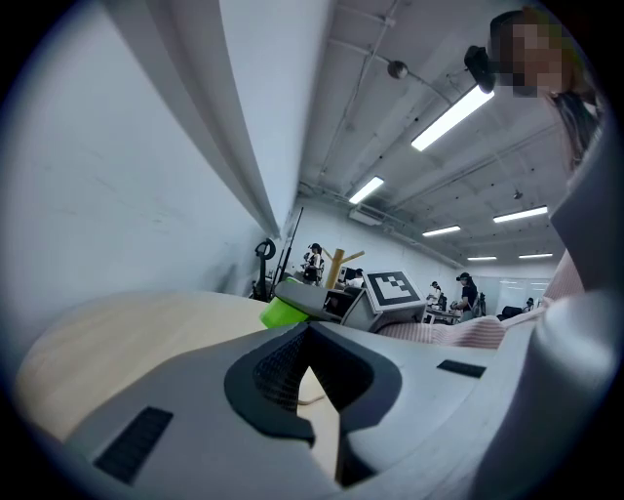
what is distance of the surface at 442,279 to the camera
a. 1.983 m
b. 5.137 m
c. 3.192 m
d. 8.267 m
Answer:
b.
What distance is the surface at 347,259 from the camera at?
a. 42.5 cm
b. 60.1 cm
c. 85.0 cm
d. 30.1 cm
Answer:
d.
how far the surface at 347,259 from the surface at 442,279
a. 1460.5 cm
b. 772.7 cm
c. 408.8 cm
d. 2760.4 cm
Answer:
b.
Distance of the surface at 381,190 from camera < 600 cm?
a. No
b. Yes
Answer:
b.
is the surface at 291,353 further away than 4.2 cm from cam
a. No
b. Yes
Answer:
b.
